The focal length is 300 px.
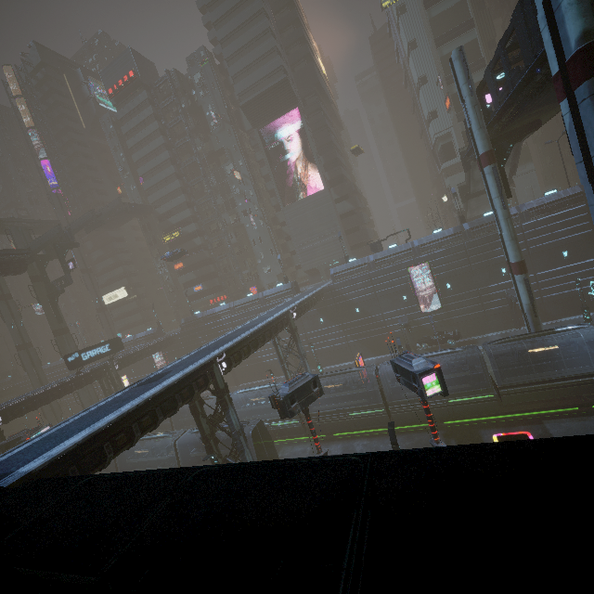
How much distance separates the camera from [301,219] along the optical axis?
178ft

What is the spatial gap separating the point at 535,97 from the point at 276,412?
32325mm

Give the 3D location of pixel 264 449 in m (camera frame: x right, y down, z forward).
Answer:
(-2.65, 12.27, 23.88)

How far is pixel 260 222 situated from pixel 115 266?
41929 millimetres

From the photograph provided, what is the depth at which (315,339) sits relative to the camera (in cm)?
4559

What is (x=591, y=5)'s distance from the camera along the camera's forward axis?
9898 millimetres

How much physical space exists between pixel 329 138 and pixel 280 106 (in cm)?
979

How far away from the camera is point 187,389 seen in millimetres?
16500

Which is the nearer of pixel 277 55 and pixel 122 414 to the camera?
pixel 122 414

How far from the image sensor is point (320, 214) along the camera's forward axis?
5278 centimetres

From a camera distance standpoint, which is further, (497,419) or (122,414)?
(497,419)

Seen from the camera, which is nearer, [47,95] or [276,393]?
[276,393]

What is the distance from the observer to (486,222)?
35.7 meters

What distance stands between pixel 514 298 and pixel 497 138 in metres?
17.8

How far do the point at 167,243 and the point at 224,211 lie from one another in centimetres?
1452

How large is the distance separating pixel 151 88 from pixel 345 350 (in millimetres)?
62968

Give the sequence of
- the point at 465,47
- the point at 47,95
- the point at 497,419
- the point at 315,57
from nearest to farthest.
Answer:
the point at 497,419 → the point at 465,47 → the point at 315,57 → the point at 47,95

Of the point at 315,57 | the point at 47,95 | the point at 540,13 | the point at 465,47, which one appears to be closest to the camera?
the point at 540,13

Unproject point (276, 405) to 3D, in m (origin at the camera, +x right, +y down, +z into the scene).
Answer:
(-1.13, 5.86, 16.09)

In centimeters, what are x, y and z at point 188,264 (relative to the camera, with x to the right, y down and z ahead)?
(-2280, -695, 6262)

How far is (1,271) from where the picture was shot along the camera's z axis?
3928cm

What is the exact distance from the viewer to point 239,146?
58000 mm

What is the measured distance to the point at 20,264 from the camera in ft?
135
